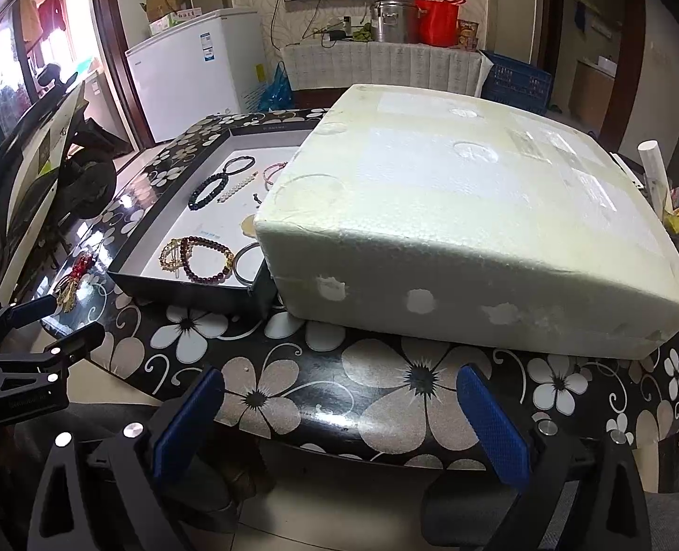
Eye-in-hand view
How far is the spot at pixel (x=533, y=129) located from the spot at pixel (x=303, y=82), in centimeters? Use a full sentence. -> The actual distance between the spot at pixel (x=533, y=129) and the spot at pixel (x=303, y=82) is close to 168.3 cm.
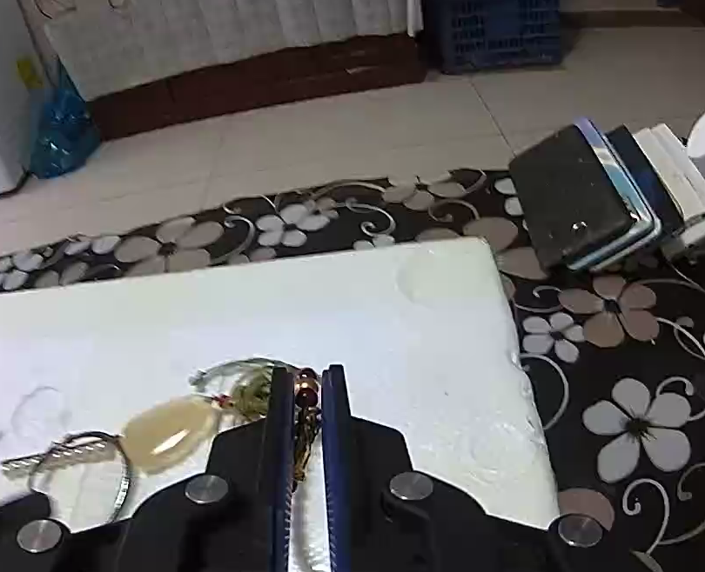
How far is the spot at pixel (x=395, y=29) located from the spot at pixel (x=240, y=394), in centimeters? Use a full sentence. -> The actual distance between the spot at pixel (x=395, y=29) and the spot at pixel (x=240, y=394) is close to 150.6 cm.
